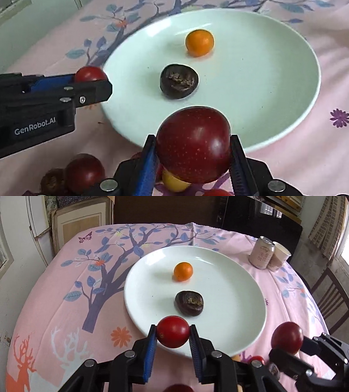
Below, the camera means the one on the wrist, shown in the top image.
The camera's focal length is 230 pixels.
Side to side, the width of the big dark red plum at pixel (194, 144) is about 3.6 cm.
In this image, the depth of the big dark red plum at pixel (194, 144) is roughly 10.1 cm.
